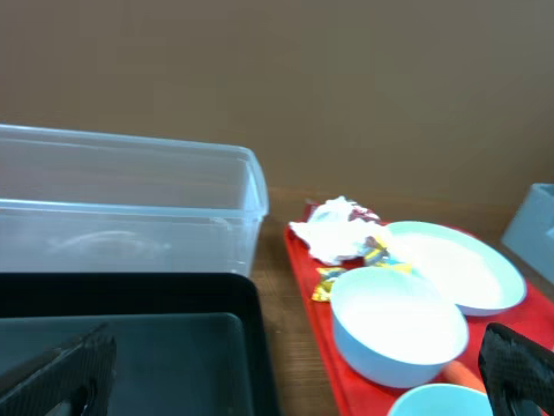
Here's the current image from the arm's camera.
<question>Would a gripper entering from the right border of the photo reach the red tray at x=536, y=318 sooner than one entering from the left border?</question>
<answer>Yes.</answer>
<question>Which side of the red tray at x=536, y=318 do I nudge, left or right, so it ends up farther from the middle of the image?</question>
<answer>Left.</answer>
